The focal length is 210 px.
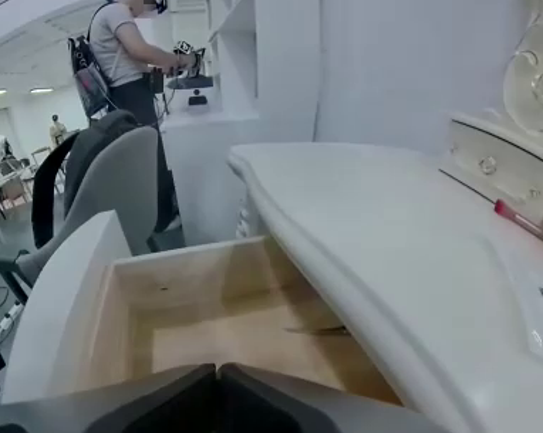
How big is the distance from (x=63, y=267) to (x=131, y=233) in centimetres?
32.1

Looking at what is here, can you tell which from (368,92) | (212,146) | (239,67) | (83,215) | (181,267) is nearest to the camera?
(181,267)

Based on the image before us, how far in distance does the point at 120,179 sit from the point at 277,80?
67.8cm

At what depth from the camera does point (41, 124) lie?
266.4 cm

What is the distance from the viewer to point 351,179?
22.2 centimetres

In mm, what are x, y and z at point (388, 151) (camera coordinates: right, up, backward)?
(222, 126, -403)

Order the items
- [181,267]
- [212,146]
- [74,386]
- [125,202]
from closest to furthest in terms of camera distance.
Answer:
1. [74,386]
2. [181,267]
3. [125,202]
4. [212,146]

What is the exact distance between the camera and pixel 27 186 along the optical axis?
5.846 ft

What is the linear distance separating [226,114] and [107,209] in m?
0.780

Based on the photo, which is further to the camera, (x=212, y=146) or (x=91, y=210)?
(x=212, y=146)

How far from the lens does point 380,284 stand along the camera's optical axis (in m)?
0.092

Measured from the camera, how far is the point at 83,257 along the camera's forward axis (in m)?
0.133

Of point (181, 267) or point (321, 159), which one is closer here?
point (181, 267)

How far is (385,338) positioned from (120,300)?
0.677ft

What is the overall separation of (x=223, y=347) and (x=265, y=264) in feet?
0.321

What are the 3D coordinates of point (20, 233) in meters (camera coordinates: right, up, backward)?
(-2.619, -0.031, -1.326)

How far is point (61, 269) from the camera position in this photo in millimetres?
119

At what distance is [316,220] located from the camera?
137 millimetres

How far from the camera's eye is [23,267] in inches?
8.85

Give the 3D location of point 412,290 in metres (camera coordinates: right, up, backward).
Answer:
(0.067, -0.031, -0.091)

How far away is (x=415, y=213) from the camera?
0.547 feet

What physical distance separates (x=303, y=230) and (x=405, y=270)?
0.058 meters

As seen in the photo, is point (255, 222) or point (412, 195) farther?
point (255, 222)
